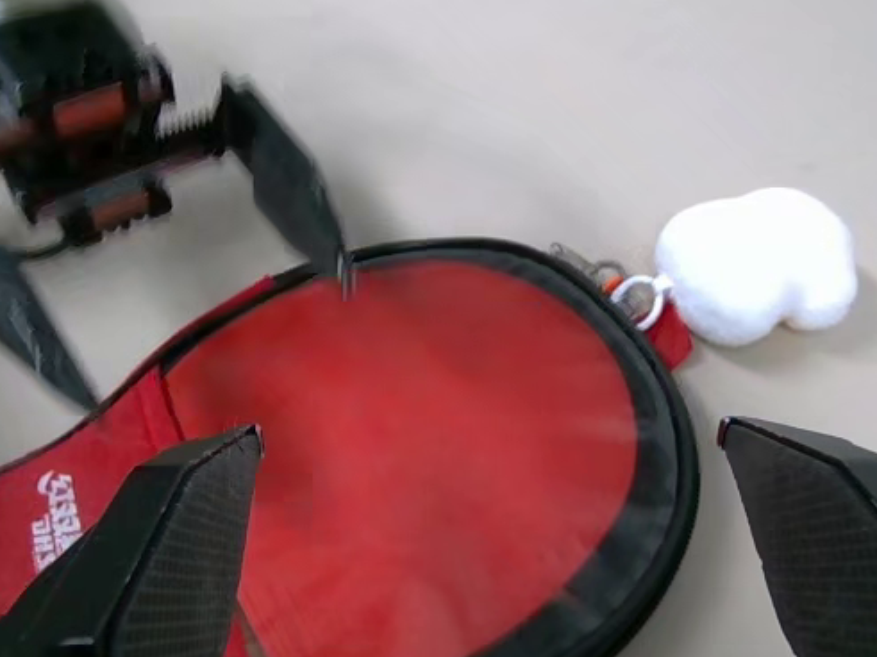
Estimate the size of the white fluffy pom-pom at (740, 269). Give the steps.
Physical size ≈ 6.1 cm
Opposite edges: (673, 283), (850, 247)
Size in the image = √((850 - 673)² + (283 - 247)²) = 181 px
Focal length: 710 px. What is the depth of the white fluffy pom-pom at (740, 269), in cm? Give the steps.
Depth = focal length · physical size / size in the image = 710 · 6.1 / 181 = 23.9 cm
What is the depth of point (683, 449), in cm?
20.6
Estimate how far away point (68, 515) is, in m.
0.20
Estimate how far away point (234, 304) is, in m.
0.24
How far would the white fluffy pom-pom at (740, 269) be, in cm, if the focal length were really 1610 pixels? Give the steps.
Depth = focal length · physical size / size in the image = 1610 · 6.1 / 181 = 54.3 cm
